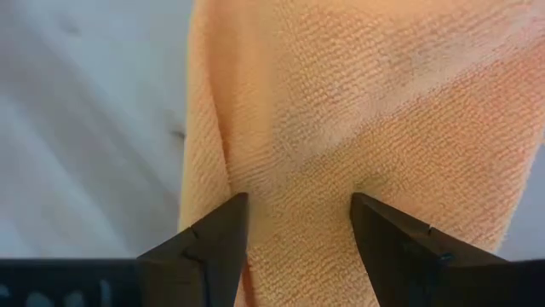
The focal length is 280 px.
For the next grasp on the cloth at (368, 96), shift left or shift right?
right

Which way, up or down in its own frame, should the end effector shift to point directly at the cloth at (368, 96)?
up

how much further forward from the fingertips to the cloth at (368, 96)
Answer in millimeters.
13

